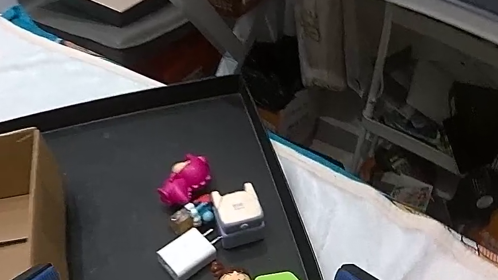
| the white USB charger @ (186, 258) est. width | 4.9 cm |
